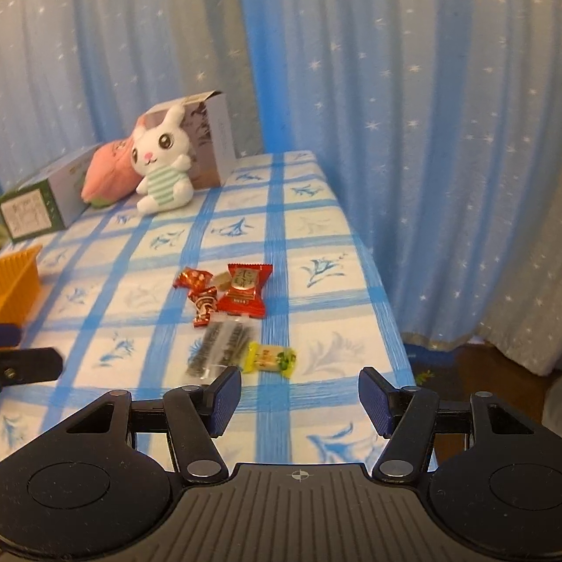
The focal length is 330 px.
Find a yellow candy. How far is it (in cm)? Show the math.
Pixel: (269, 359)
Edge pixels: (243, 356), (295, 364)
Span in pixels = sqrt((295 - 243)**2 + (364 - 356)**2) = 53 px
Physical span ~ 4.9 cm
Depth = focal length * physical span / span in pixels = 330 * 4.9 / 53 = 30.5 cm
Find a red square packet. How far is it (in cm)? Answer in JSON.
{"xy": [243, 291], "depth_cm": 34.0}
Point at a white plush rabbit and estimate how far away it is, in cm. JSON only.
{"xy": [165, 166], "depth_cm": 51.0}
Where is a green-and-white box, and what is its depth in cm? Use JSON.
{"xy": [44, 197], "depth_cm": 52.3}
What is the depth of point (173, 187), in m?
0.523
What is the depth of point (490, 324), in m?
1.087
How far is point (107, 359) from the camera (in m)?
0.314
